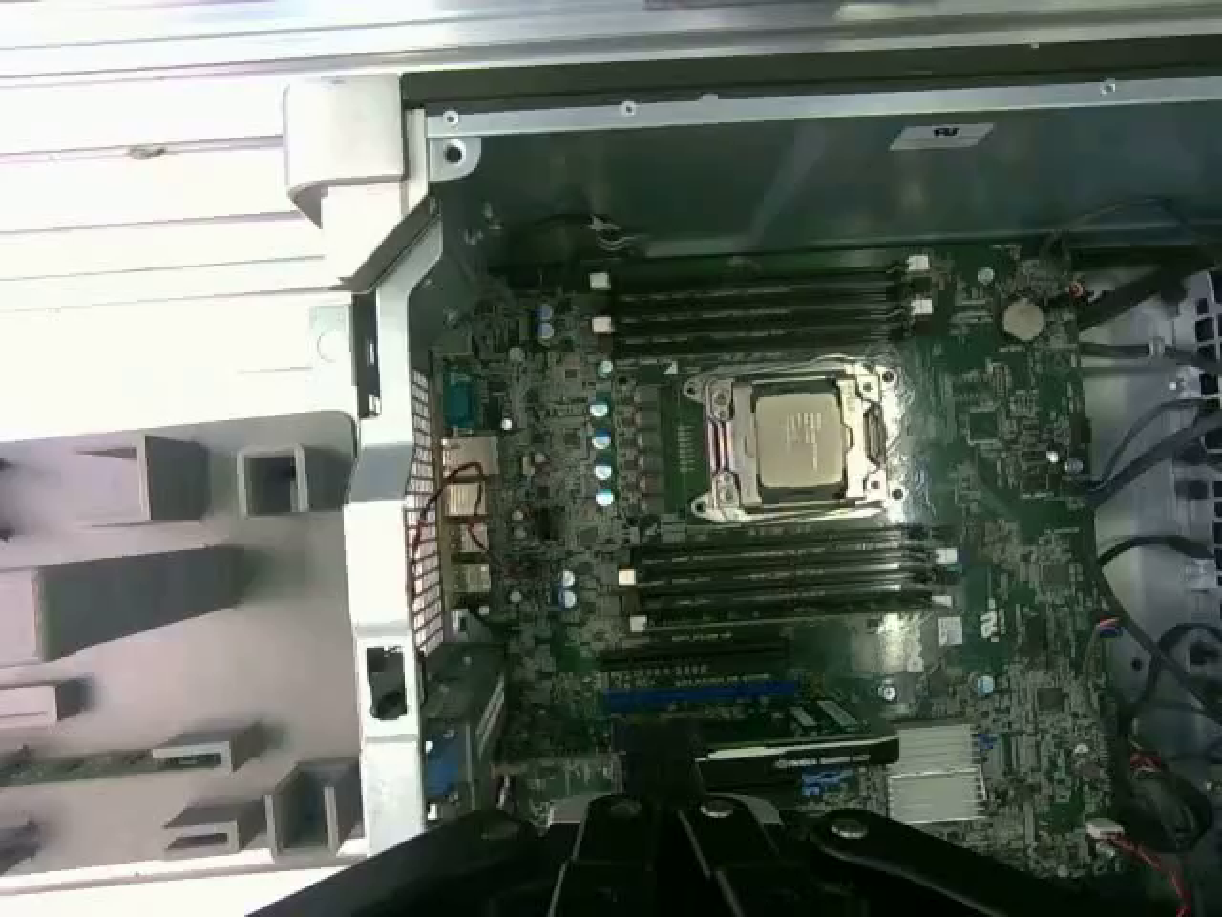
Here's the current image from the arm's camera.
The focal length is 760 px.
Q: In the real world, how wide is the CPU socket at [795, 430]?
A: In reality, the CPU socket at [795, 430] is 8.4 centimeters wide.
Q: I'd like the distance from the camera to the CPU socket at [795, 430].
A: The depth of the CPU socket at [795, 430] is 35.2 centimeters.
